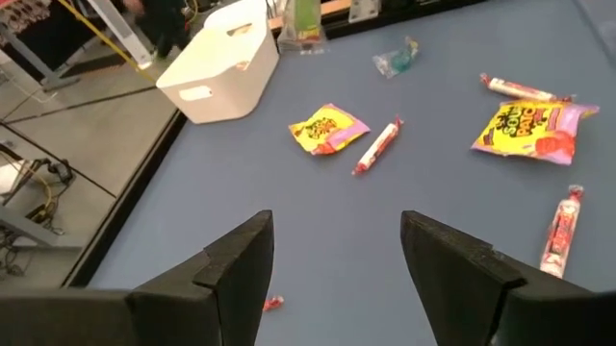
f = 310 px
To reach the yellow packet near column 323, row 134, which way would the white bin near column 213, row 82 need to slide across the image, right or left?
Right.
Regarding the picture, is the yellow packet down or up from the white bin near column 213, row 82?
Down.
